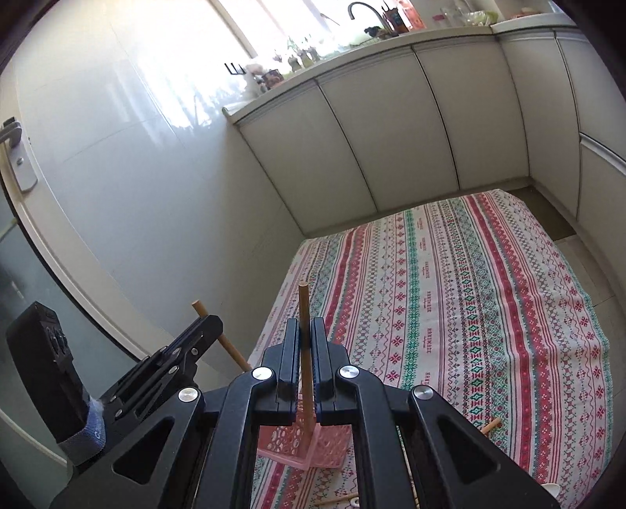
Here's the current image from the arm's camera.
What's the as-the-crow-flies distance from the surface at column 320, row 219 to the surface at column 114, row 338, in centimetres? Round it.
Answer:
100
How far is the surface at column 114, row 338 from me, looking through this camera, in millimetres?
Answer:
292
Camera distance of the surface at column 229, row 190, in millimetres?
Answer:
808
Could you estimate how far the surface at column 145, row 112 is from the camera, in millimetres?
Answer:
501
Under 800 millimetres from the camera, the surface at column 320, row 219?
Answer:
No.
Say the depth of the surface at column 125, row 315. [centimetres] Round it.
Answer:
32
